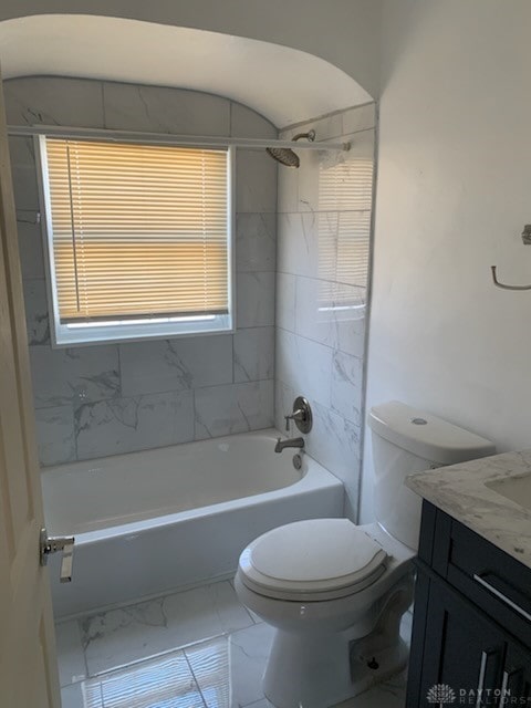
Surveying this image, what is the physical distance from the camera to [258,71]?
2.17 m

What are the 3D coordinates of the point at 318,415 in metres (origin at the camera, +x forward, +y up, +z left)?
(2.67, -0.31, -0.27)

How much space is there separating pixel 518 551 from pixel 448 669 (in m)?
0.47

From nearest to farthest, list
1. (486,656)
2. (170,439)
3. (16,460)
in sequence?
(16,460) < (486,656) < (170,439)

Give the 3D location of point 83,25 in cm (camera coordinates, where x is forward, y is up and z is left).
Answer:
(175, 110, 61)

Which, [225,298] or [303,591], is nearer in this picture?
[303,591]

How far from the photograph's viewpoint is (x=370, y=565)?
65.0 inches

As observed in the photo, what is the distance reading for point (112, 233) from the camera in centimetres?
257

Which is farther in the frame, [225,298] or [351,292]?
[225,298]

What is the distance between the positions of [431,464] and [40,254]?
1929 millimetres

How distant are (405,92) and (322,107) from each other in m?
0.53

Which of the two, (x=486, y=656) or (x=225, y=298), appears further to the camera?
(x=225, y=298)

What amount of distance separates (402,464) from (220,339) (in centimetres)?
145

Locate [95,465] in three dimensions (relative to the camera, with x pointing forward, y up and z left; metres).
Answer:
(2.68, -0.57, 0.87)

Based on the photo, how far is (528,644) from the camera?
1.03 meters

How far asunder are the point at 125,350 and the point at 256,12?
63.2 inches

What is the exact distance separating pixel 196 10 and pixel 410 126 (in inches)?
33.0

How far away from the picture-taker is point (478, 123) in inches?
62.9

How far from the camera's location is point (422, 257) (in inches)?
73.9

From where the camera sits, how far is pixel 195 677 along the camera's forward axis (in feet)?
6.07

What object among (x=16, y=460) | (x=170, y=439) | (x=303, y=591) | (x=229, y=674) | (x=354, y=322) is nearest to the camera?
(x=16, y=460)

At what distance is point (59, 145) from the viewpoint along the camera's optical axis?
240 centimetres

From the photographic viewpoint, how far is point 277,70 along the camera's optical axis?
2.12 meters
